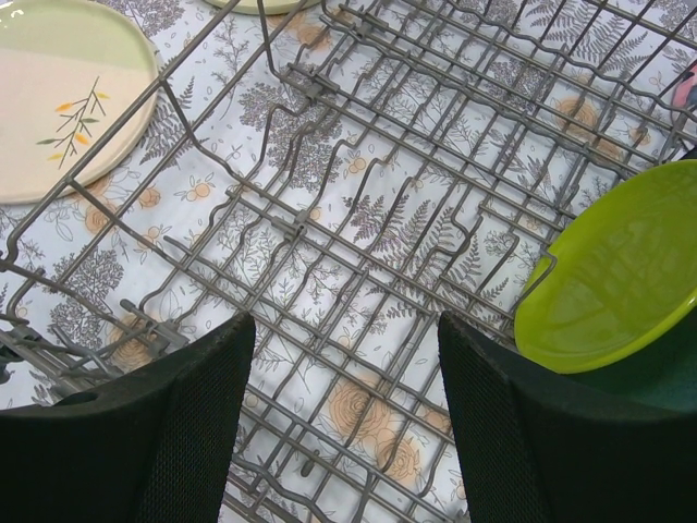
Q: how far sideways is the lime green plate at <610, 272> from the tool tip
A: right by 16.9 cm
Q: How far ahead along the tool axis is the lime green plate at <610, 272> from the TCP?
A: 9.1 cm
